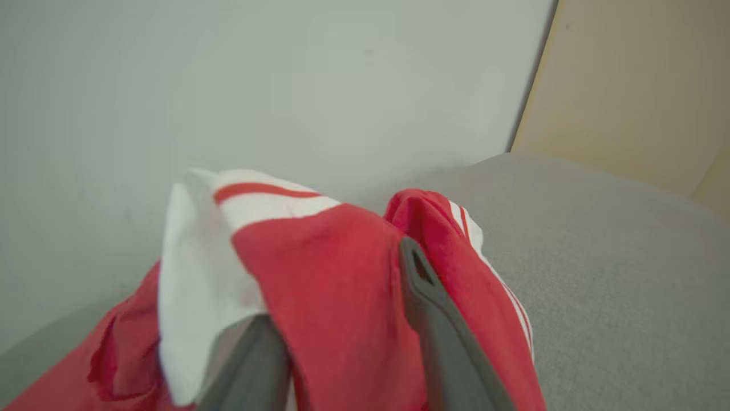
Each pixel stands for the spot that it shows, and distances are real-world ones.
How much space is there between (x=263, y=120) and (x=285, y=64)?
0.078m

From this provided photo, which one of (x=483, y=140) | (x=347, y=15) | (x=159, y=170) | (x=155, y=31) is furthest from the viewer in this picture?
(x=483, y=140)

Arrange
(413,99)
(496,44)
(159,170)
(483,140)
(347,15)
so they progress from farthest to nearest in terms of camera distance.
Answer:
1. (483,140)
2. (496,44)
3. (413,99)
4. (347,15)
5. (159,170)

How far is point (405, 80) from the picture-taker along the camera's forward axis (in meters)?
0.510

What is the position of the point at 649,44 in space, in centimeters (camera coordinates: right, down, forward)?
(71.9, -45.6, 63.1)

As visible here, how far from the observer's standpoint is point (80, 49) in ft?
0.768

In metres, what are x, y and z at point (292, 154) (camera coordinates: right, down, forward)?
(-0.108, -0.112, 0.429)

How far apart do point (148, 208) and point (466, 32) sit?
0.642m

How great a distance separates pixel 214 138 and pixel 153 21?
128 mm

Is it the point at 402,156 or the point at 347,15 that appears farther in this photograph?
the point at 402,156

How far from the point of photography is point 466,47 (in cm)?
57.4

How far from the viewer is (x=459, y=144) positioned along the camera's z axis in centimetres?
72.8

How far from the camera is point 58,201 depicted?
271 mm

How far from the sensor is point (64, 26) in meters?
0.220

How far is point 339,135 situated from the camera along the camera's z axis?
0.469 m

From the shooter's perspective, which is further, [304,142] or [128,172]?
[304,142]

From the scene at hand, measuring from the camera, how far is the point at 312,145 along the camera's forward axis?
445 mm

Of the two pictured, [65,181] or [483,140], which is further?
[483,140]

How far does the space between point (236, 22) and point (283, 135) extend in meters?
0.142

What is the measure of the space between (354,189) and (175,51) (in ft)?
1.122

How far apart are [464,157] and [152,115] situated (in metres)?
0.718

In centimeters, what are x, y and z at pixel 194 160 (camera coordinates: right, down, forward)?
(-20.8, -8.3, 34.2)

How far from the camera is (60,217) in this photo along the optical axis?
0.911 ft
